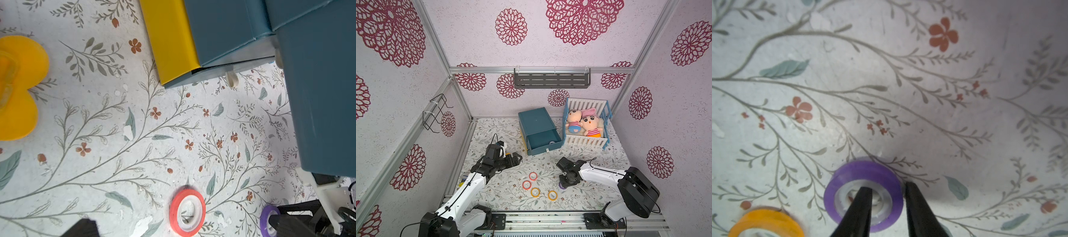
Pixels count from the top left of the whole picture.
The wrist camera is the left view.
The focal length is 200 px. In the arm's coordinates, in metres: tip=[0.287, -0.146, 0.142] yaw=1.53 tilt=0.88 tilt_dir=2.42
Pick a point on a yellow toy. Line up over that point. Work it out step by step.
Yellow toy: at (9, 86)
Going straight down, the gripper lands at: (110, 188)
Error right in the image ≈ -0.083 m
Error up in the image ≈ 0.082 m
Image right, in the arm's axes = (cos(yaw), sin(yaw)) = (cos(1.53), sin(1.53)) = (0.041, 0.999)
Image up, in the arm's axes = (-sin(yaw), cos(yaw)) = (-0.999, 0.041)
Move = error right · image right + error up · image up = -0.083 · (0.041, 0.999) + 0.082 · (-0.999, 0.041) = (-0.085, -0.080) m
Target = tip + move = (0.287, -0.146) + (-0.085, -0.080) = (0.202, -0.226) m
Distance to move = √((-0.085)² + (-0.080)²) = 0.117 m
Already lined up (within 0.02 m)? 0.117 ≥ 0.02, so no
